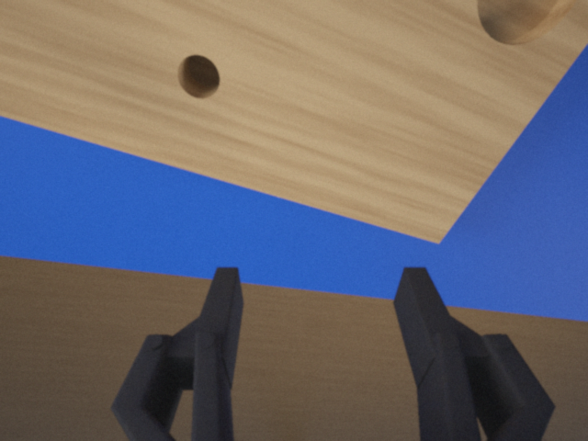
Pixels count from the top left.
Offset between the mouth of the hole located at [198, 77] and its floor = 23mm
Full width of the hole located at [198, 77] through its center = 16mm
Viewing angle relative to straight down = 34°
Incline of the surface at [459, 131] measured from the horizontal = 0°
